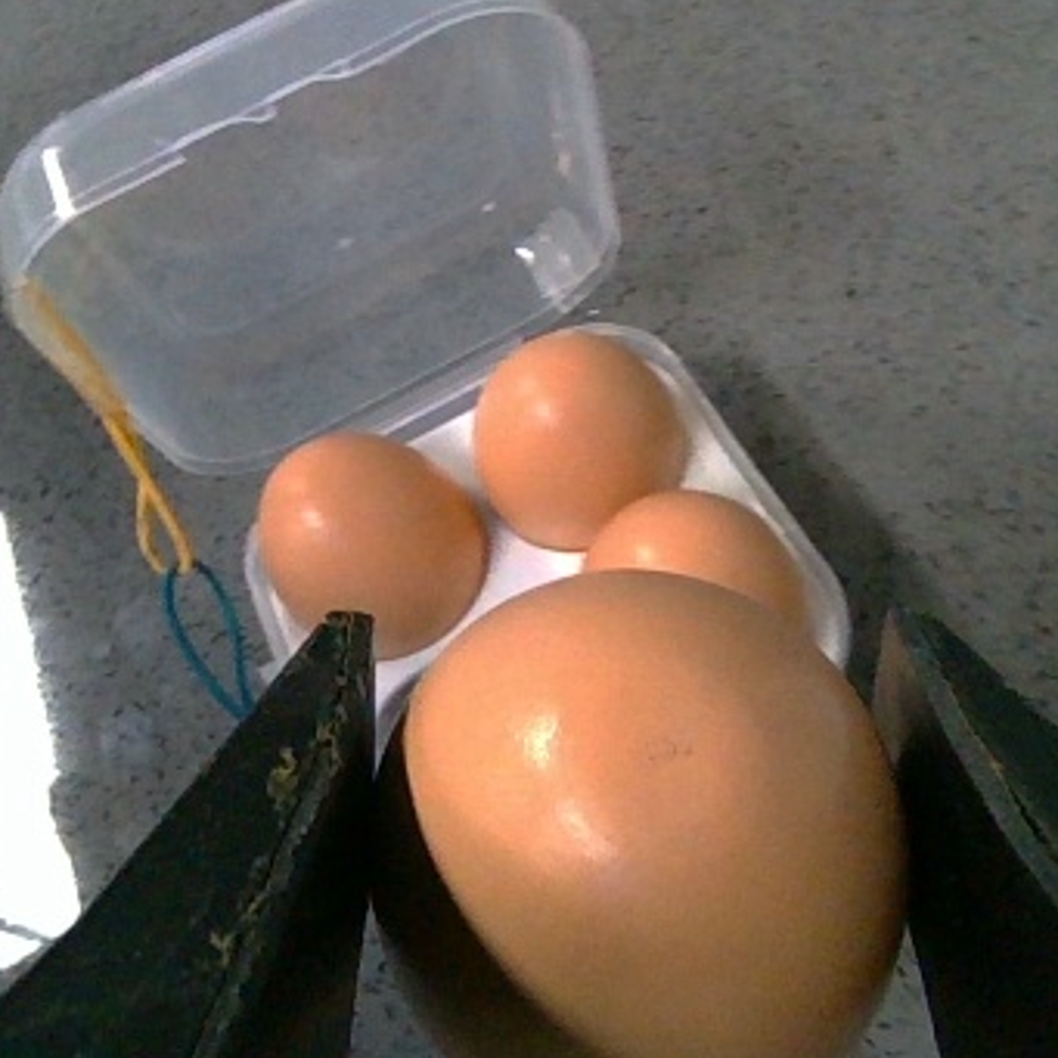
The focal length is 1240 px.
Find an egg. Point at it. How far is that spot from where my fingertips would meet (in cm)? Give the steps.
Where the fingertips would meet: pixel (598, 656), depth ≈ 10.0 cm
Egg: pixel (578, 432), depth ≈ 22.8 cm
Forward = object depth − fingertip depth = 22.8 − 10.0 = 12.8 cm
Right of the fingertips ≈ 0.6 cm
Down from the fingertips ≈ -1.3 cm
Straight-line distance = √(forward² + right² + down²) = √(12.8² + 0.6² + (-1.3)²) = 12.9 cm
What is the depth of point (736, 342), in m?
0.296
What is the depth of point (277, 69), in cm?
18.0
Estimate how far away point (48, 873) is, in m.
0.263
